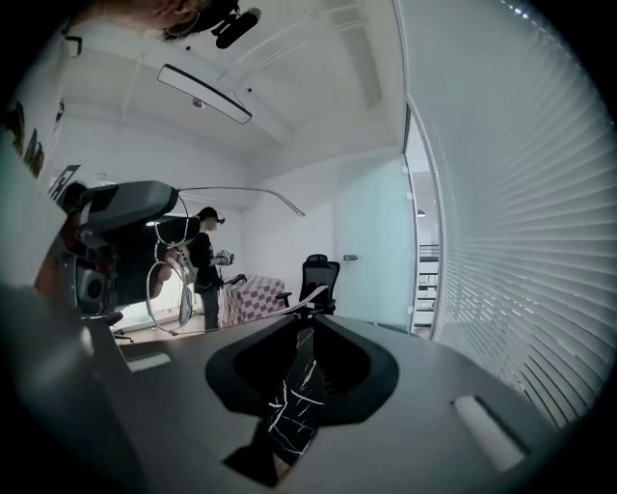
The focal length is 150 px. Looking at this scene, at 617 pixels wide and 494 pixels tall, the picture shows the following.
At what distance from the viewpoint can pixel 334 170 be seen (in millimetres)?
2116

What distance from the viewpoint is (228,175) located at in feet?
9.67

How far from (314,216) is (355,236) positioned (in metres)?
0.73

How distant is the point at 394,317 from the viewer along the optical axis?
168.2cm

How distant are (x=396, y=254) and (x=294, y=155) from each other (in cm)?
244.3

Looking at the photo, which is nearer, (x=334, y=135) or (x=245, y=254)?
(x=334, y=135)

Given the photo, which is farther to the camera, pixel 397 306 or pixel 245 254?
pixel 245 254

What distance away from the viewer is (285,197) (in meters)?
2.62

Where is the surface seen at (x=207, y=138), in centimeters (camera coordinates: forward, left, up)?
(236.3, 217.8, 232.1)

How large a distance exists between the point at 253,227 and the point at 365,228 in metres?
2.35

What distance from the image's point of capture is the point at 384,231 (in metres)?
1.76

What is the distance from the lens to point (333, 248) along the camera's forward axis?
2130mm

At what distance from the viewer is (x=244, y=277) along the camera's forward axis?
1901mm

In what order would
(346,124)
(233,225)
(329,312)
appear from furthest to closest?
(233,225), (346,124), (329,312)

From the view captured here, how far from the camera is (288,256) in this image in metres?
2.56

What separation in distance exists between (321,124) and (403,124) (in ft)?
5.50

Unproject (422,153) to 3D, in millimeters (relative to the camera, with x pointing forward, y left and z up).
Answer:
(1294, -1359, 1086)
